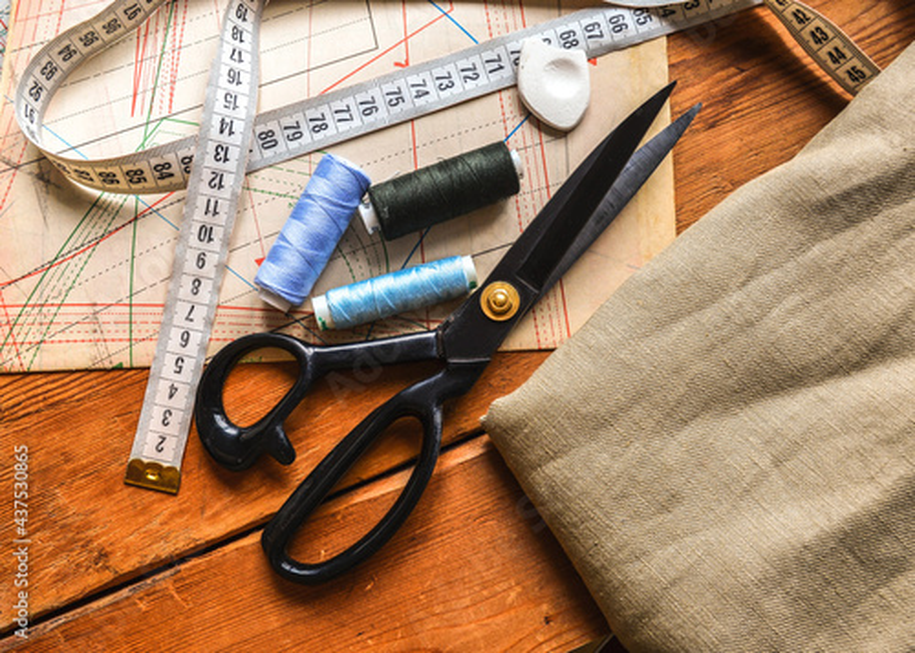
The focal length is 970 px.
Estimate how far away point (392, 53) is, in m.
0.400
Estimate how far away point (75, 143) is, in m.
0.398
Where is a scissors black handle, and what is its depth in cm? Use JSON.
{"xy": [310, 370], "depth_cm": 36.0}
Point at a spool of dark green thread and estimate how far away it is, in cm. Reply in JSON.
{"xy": [441, 191], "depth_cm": 37.3}
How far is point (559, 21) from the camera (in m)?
0.401
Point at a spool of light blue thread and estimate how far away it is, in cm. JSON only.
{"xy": [394, 293], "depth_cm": 37.3}
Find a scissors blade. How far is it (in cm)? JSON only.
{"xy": [548, 242], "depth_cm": 36.4}
